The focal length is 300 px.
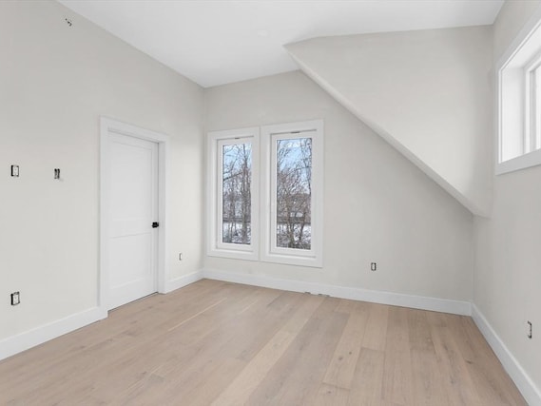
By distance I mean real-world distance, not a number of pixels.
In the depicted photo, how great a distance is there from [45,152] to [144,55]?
1.70m

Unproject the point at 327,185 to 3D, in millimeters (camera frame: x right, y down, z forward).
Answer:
(738, -223, 3902)

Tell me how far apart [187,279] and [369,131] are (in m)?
3.17

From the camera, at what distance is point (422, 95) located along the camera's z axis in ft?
9.68

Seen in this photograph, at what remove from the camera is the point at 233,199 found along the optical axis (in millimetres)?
4603

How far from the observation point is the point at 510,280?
2.32 metres

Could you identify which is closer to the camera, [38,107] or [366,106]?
[38,107]

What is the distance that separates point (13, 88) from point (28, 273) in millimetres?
1502

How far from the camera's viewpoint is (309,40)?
328 centimetres

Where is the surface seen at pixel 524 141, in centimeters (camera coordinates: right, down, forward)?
(205, -50, 250)

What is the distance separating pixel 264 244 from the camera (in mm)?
4266

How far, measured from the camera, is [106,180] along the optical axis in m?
3.07

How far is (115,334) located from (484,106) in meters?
4.01

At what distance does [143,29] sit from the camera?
9.81 feet

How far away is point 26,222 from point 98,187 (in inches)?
28.8

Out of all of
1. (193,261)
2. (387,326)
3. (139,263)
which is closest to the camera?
(387,326)

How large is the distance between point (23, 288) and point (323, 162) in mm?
3376

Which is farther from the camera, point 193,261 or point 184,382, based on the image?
point 193,261

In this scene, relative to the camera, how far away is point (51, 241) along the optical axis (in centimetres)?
256

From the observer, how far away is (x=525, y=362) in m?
2.00

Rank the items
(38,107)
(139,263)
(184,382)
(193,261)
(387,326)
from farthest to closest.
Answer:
(193,261) → (139,263) → (387,326) → (38,107) → (184,382)

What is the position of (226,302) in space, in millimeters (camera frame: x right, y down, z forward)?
(-532, 1203, 3548)

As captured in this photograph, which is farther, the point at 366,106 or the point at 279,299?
the point at 279,299
